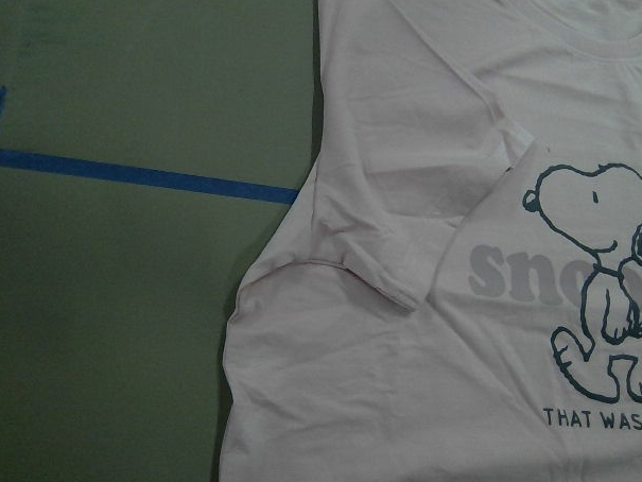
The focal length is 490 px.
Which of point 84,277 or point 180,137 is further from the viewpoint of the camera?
point 180,137

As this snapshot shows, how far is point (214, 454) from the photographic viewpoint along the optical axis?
0.263 m

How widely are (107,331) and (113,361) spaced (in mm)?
16

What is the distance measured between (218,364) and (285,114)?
160 mm

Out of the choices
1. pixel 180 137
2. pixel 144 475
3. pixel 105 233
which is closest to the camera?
pixel 144 475

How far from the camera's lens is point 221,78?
31.2cm

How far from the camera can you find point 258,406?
272mm

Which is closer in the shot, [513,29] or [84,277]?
[84,277]

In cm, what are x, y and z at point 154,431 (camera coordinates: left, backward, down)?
(8.7, -25.9, 10.0)

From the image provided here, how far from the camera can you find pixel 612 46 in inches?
15.50

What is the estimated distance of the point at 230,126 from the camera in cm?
30.6

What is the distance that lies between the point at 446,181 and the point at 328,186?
8.2 cm

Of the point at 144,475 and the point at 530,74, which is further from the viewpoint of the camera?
the point at 530,74

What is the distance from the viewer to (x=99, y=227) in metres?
0.275

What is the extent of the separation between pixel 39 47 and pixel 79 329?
168mm

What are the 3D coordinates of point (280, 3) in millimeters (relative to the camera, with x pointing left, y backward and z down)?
(27, -333, -161)

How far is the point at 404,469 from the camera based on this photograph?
28.3 cm

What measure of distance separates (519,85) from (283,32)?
17.6 cm

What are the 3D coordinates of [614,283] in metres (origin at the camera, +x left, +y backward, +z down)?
(-0.205, -0.343, 0.030)

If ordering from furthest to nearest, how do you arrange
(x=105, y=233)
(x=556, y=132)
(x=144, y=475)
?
(x=556, y=132), (x=105, y=233), (x=144, y=475)

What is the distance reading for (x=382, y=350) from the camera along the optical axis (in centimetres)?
29.5

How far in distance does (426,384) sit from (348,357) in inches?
1.98

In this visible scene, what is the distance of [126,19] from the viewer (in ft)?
1.002
